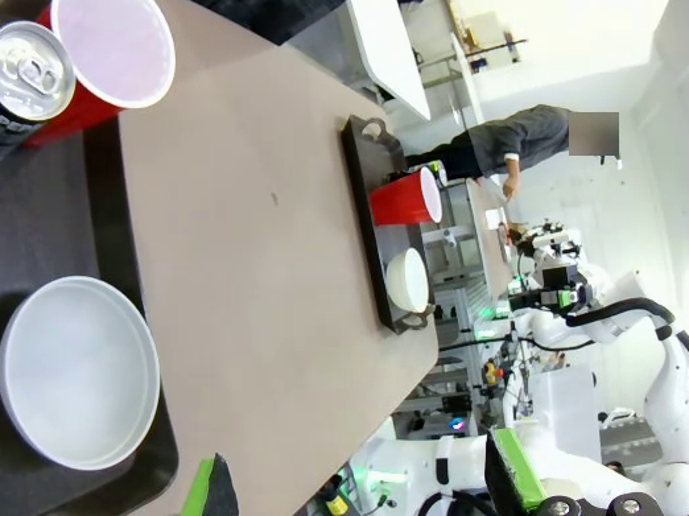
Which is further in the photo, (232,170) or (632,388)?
(632,388)

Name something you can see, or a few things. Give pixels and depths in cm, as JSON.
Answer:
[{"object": "bowl", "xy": [78, 371], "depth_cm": 28.6}]

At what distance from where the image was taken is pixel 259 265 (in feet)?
1.77

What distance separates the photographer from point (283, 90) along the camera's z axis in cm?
67.0

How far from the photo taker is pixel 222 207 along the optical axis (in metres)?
0.50

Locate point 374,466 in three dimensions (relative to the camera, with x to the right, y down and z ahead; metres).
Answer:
(0.069, 0.460, 0.990)

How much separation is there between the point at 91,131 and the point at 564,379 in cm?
260.3

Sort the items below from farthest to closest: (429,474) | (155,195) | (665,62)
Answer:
(665,62)
(429,474)
(155,195)

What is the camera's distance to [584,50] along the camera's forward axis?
348.2 cm

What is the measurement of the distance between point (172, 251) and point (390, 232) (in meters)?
0.54

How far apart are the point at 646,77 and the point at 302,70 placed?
4003 mm

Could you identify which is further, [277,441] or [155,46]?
[277,441]

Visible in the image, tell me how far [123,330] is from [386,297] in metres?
0.56

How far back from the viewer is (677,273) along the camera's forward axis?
3.49 m

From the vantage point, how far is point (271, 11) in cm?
60.8

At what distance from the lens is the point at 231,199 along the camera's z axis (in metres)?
0.52

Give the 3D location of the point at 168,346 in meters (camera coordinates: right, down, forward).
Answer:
(-0.151, 0.076, 0.388)

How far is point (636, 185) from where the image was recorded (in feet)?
12.21
